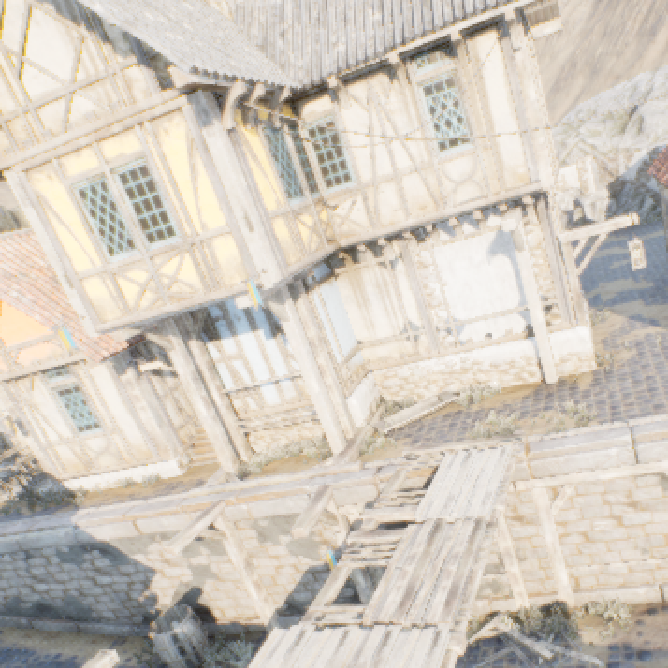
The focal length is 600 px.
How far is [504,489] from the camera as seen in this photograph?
8.77 meters

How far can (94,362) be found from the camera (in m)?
13.4

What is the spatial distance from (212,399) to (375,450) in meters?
3.89

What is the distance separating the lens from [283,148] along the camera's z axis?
38.9 ft

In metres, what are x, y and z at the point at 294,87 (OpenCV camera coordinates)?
(-0.59, -4.37, 11.66)

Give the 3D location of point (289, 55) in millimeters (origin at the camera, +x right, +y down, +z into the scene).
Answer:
(-731, -5248, 12475)

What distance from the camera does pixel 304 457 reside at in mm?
13413

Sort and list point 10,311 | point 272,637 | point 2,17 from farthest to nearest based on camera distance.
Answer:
point 10,311
point 2,17
point 272,637

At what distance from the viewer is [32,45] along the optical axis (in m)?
10.6

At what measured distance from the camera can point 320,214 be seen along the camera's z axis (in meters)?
12.7

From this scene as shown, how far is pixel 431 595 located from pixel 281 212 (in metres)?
7.03

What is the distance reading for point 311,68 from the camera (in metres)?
12.0

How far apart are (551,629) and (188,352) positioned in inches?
358

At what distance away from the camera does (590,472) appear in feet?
30.6

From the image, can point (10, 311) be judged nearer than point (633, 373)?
No

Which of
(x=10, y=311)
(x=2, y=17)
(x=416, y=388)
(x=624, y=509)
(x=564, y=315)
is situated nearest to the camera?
(x=624, y=509)

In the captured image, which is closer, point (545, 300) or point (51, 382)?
point (545, 300)

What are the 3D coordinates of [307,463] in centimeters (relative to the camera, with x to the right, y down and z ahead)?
(-51, 285, 1303)

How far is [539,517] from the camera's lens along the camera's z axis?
993 cm

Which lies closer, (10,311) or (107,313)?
(107,313)

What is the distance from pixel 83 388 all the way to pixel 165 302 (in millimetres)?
5336

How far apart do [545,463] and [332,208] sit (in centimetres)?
679

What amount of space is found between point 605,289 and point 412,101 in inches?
382
